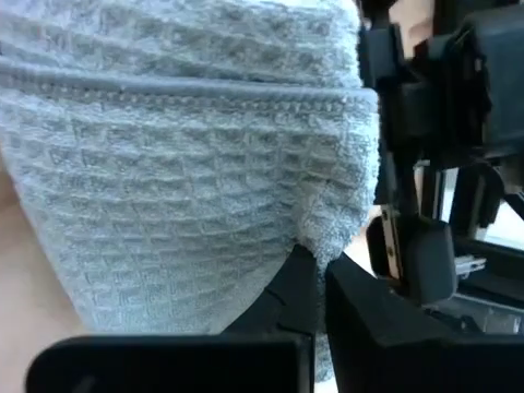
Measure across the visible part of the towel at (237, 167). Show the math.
Physical size ≈ 9.6 cm
Edge pixels: (7, 167), (378, 167)
Size in pixels = 378 − 7 = 371 px
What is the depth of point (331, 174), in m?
0.094
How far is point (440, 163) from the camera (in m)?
0.160
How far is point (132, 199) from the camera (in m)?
0.094
